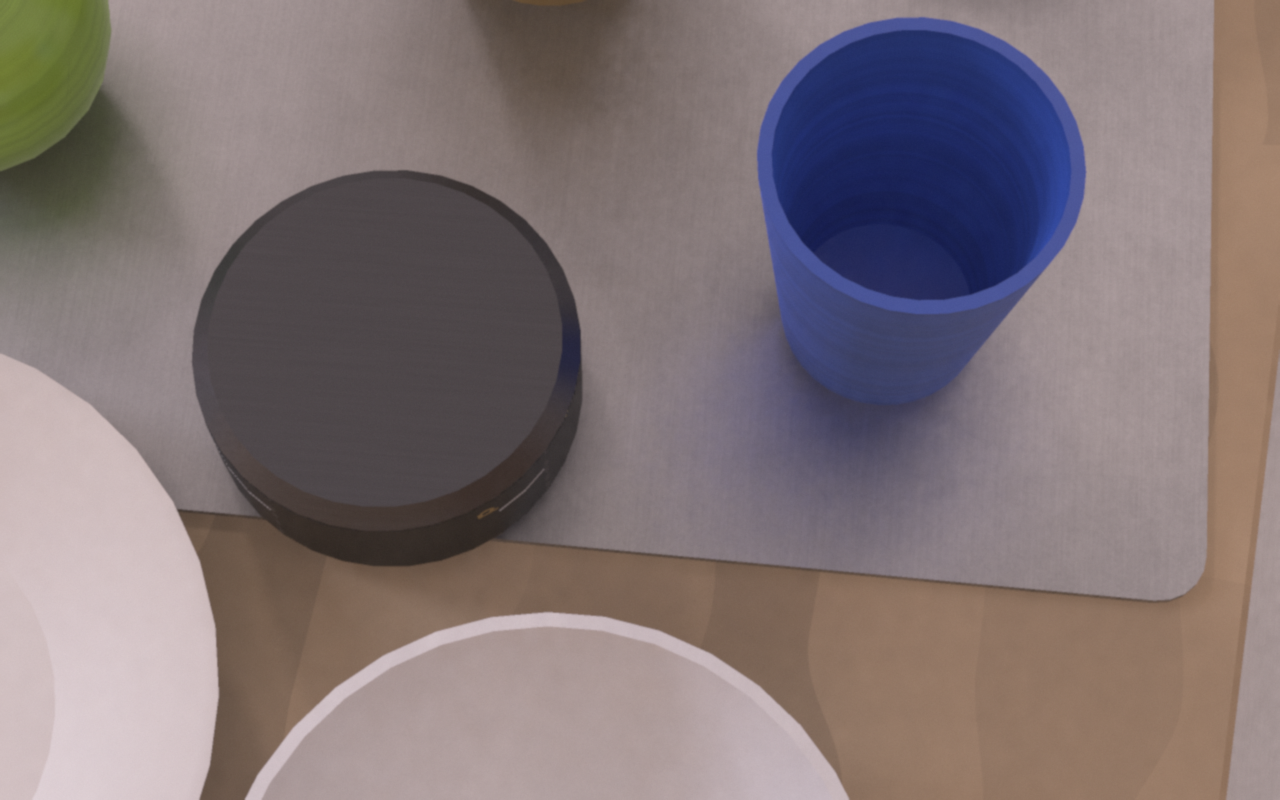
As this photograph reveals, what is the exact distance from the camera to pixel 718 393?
0.562m

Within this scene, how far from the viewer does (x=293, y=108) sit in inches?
23.08

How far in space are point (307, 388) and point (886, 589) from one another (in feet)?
0.450

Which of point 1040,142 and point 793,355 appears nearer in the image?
point 1040,142

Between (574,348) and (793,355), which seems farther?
(793,355)

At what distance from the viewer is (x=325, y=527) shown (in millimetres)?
520

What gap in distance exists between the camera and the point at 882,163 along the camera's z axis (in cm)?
55.0

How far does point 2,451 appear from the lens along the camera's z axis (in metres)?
0.542

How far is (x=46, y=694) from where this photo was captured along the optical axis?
0.531 m

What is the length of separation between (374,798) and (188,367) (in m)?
0.113

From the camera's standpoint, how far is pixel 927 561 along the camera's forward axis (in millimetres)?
548

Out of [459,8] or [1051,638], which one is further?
[459,8]

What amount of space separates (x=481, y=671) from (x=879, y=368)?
10.8 cm

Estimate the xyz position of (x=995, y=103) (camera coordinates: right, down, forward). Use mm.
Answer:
(76, -63, 518)

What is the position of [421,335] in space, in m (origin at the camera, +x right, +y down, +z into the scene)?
(-0.047, -0.014, 0.528)

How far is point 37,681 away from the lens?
1.746ft

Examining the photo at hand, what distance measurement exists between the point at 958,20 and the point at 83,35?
0.210m
